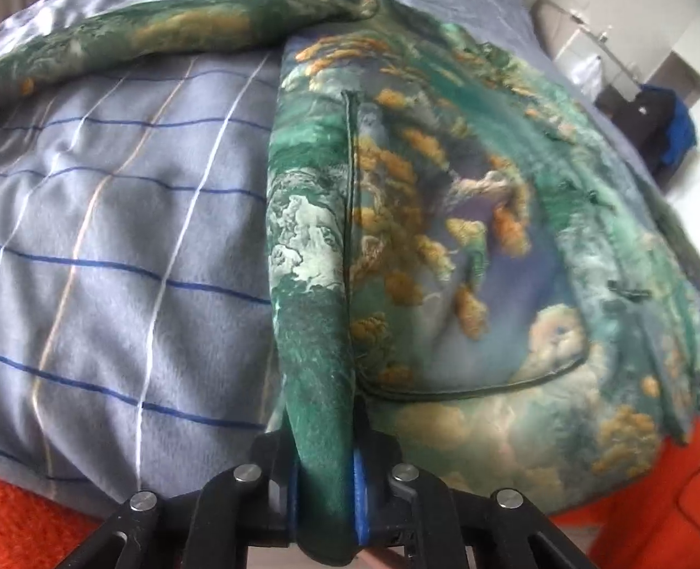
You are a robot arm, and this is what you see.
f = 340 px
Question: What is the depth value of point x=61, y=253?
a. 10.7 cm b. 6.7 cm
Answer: a

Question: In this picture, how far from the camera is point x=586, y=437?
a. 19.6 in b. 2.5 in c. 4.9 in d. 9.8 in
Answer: c

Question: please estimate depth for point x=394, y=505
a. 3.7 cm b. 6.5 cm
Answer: b

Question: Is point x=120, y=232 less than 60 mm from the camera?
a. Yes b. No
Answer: b

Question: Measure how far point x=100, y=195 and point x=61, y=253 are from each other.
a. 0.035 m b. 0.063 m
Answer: a

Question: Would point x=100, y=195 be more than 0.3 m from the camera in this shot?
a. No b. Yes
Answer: a

